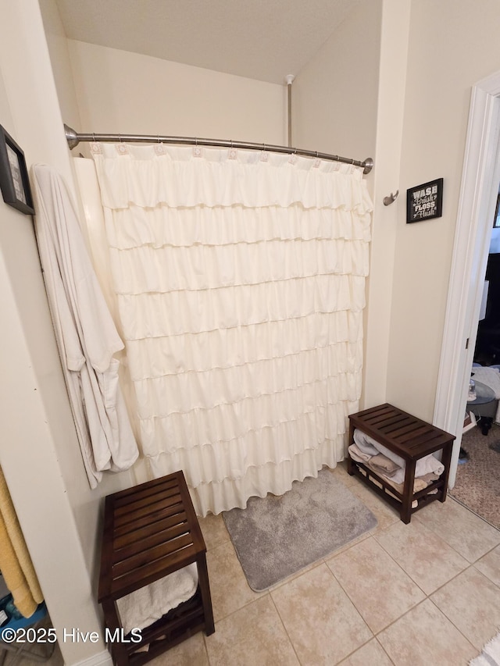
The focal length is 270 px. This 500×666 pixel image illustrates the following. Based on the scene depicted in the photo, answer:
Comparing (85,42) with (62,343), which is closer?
(62,343)

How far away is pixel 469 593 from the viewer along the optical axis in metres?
1.14

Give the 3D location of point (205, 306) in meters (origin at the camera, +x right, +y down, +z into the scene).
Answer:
(-0.21, -0.13, 1.28)

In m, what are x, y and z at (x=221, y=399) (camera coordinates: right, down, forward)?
(-0.15, 0.35, 1.41)

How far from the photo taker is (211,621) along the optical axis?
1048 millimetres

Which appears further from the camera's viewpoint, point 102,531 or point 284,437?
point 284,437

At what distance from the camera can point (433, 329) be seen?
5.04 ft

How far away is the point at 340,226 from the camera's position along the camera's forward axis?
58.1 inches

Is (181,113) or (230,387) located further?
(181,113)

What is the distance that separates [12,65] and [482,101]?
181cm

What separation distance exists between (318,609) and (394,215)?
2062 mm

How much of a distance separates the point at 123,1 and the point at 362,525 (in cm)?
298

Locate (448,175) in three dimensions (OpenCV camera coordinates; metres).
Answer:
(1.01, -0.81, 1.36)

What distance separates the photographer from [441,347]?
151 centimetres

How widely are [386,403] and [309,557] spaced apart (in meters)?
1.10

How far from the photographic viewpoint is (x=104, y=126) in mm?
1655

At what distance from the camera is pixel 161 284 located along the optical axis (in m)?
1.19

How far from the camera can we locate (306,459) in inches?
68.6

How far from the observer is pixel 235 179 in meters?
1.21

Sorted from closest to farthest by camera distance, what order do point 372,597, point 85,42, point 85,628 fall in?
point 85,628 < point 372,597 < point 85,42

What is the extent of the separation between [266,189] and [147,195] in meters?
0.55

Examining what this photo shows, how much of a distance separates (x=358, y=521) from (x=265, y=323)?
1.23 metres

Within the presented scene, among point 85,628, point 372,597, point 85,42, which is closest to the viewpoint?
point 85,628
